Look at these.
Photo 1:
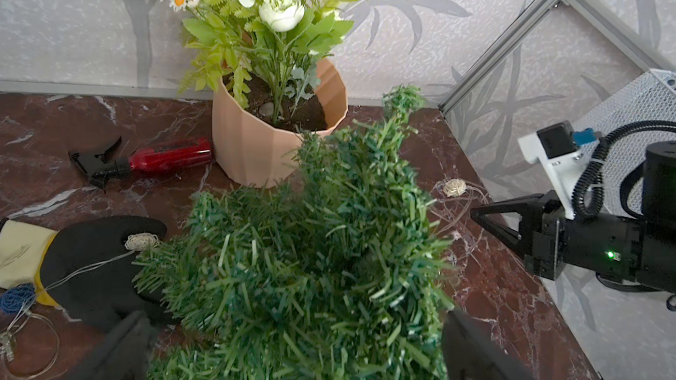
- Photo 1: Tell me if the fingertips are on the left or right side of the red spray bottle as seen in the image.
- Right.
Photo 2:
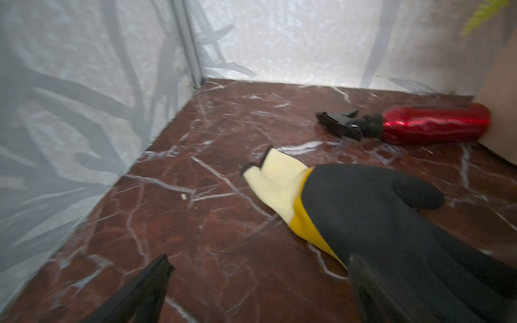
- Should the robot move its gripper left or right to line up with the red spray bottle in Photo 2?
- Right.
